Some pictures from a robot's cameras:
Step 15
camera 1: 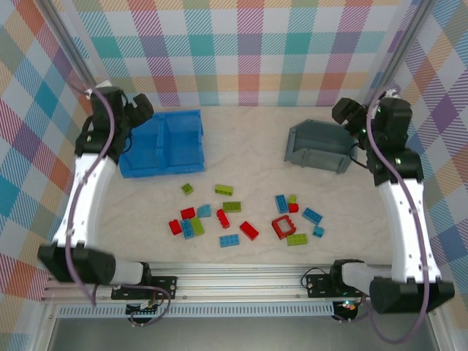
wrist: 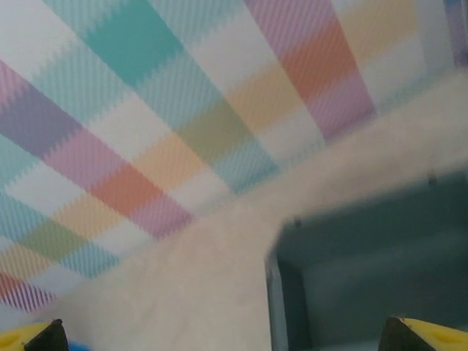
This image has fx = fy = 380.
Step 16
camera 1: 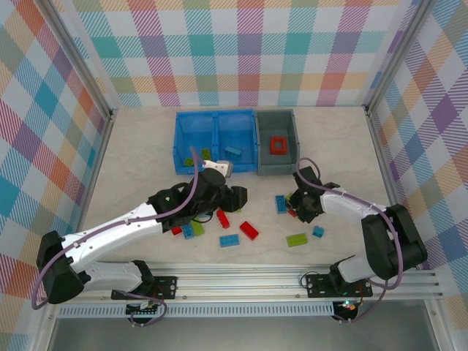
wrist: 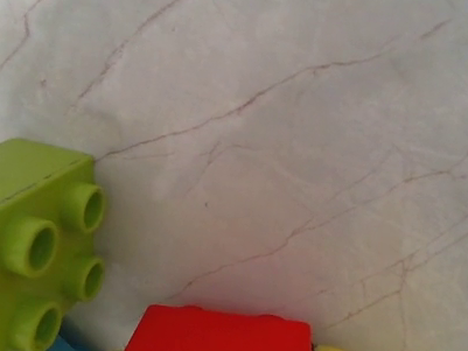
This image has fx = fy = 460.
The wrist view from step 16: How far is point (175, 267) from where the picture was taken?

9.3 cm

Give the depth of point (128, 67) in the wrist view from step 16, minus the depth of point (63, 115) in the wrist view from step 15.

-41.8 cm

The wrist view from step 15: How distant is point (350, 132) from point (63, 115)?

41.8 cm

